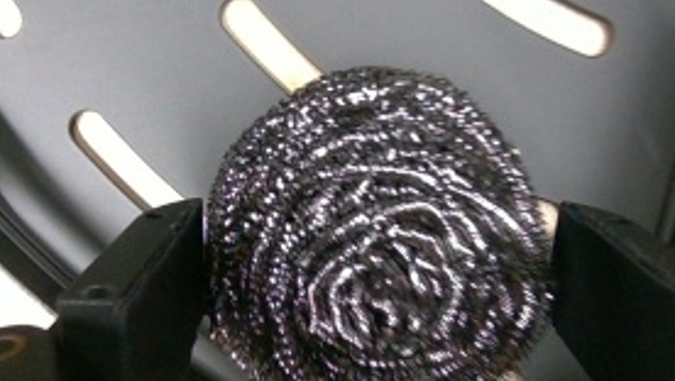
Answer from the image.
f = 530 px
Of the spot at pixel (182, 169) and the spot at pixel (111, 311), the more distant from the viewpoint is the spot at pixel (182, 169).
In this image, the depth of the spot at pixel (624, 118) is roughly 11.8 centimetres.
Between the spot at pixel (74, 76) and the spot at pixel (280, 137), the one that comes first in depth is the spot at pixel (280, 137).
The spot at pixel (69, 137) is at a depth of 11.4 centimetres.
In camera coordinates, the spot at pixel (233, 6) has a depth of 11.0 centimetres.
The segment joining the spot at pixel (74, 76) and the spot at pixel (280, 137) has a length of 6.0 centimetres.
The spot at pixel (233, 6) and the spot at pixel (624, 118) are 8.8 centimetres apart.
